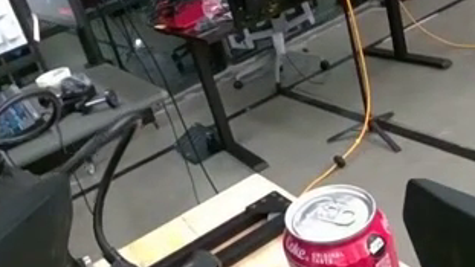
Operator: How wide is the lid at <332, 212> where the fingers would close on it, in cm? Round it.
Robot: 5 centimetres.
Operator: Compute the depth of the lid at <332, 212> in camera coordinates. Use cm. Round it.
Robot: 30 centimetres.
